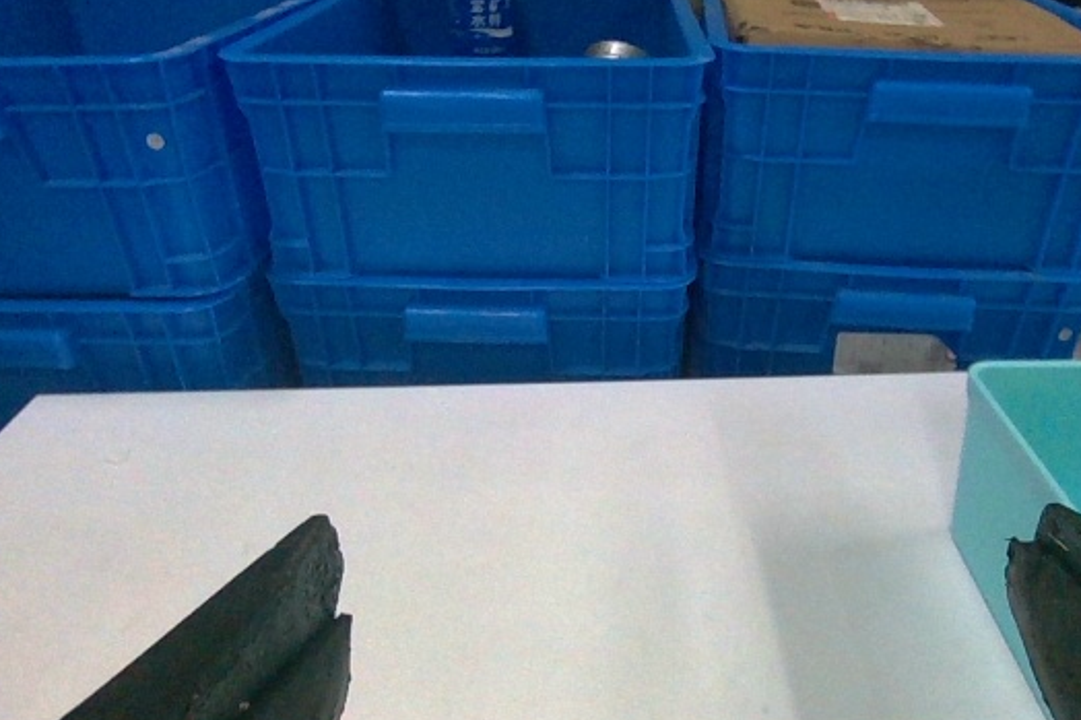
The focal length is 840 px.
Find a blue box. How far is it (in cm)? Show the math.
Location: (419, 161)
Opposite edges: (252, 123), (698, 123)
Size in pixels = 698 − 252 = 446 px
Actual size ≈ 28.9 cm
Depth = focal length × actual size / size in pixels = 840 × 28.9 / 446 = 54.4 cm
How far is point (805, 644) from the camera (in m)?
0.390
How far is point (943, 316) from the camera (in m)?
0.631
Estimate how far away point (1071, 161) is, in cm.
58.1
